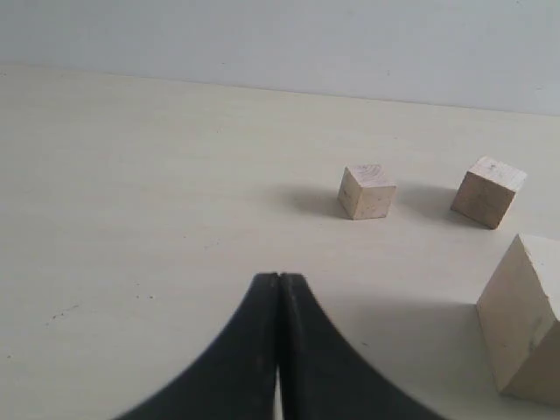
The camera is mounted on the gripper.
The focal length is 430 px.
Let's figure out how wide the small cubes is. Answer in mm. 57 mm
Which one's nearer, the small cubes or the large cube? the large cube
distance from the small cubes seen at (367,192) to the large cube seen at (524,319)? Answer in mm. 171 mm
